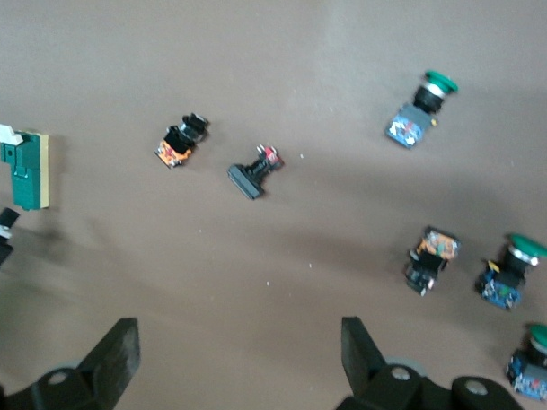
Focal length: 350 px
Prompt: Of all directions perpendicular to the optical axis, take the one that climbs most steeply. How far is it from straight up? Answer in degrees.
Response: approximately 70 deg

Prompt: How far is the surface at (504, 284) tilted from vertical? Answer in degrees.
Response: approximately 88 deg

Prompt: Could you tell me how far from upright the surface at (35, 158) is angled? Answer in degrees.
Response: approximately 2 deg

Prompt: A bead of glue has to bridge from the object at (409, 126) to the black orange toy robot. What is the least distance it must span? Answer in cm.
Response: approximately 21.9 cm

